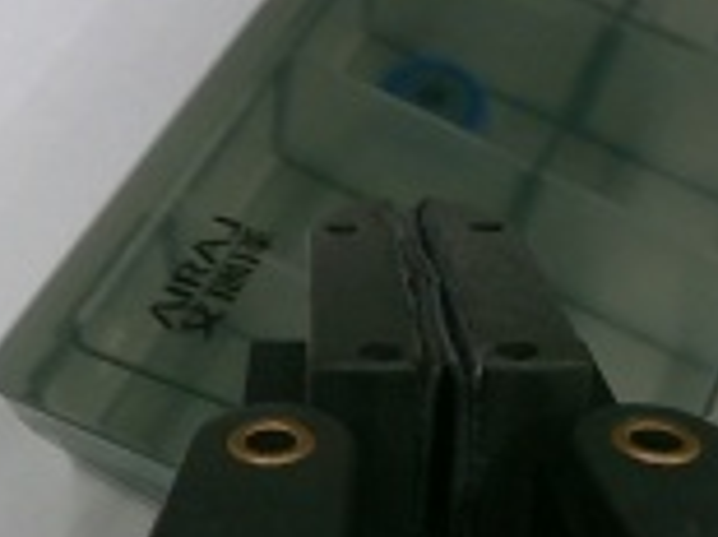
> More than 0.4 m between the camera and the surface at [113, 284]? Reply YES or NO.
NO
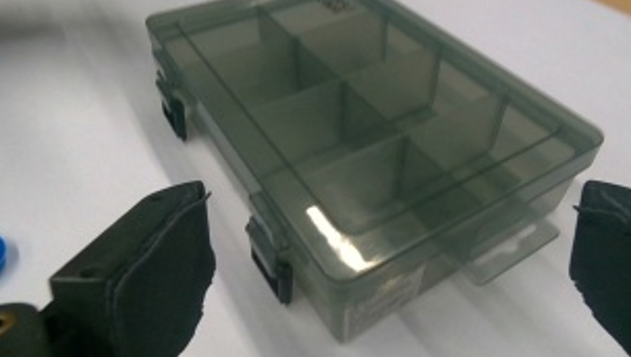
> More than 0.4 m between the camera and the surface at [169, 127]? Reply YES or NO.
NO
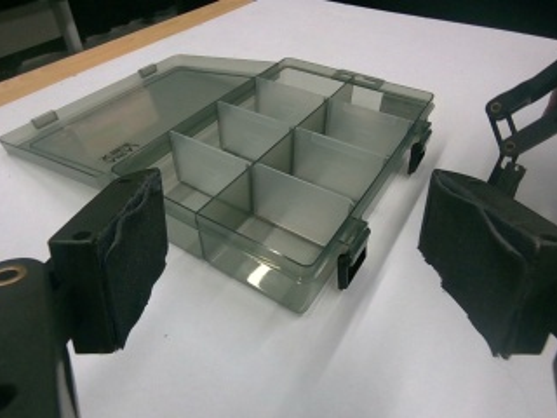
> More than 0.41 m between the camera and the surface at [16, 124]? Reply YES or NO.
NO
